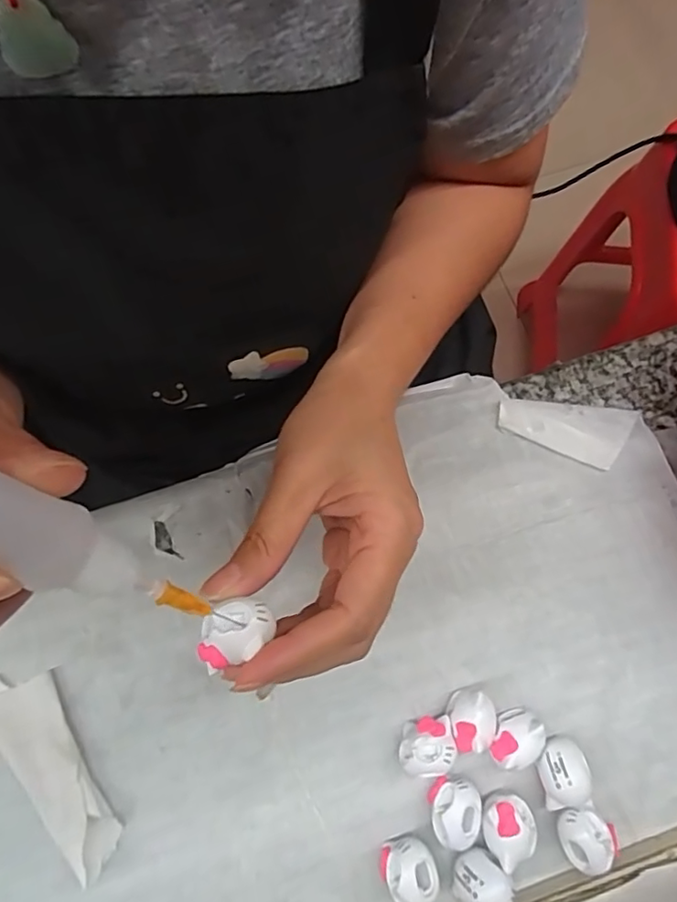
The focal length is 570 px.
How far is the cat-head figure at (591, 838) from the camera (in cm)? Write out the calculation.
Edge pixels: (587, 807), (587, 876)
Real size ~ 2.9 cm
Size in pixels = 876 - 807 = 69 px
Depth = focal length * real size / size in pixels = 570 * 2.9 / 69 = 24.0 cm
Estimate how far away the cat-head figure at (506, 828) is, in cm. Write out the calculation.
Edge pixels: (508, 792), (508, 875)
Real size ~ 3.4 cm
Size in pixels = 875 - 792 = 83 px
Depth = focal length * real size / size in pixels = 570 * 3.4 / 83 = 23.3 cm
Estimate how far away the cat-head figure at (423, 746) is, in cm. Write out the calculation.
Edge pixels: (427, 715), (427, 778)
Real size ~ 2.7 cm
Size in pixels = 778 - 715 = 63 px
Depth = focal length * real size / size in pixels = 570 * 2.7 / 63 = 24.4 cm
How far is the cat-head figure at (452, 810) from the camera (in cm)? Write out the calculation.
Edge pixels: (455, 777), (455, 852)
Real size ~ 3.2 cm
Size in pixels = 852 - 777 = 75 px
Depth = focal length * real size / size in pixels = 570 * 3.2 / 75 = 24.3 cm
